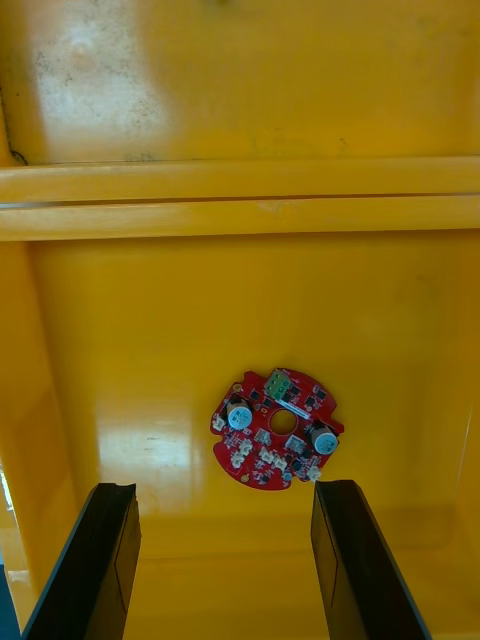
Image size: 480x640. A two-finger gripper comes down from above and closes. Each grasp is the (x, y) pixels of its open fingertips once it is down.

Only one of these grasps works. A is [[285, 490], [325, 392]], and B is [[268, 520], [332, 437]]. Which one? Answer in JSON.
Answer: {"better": "A", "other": "finger_hits_object"}

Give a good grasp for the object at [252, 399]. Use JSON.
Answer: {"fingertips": [[197, 447], [273, 358]]}

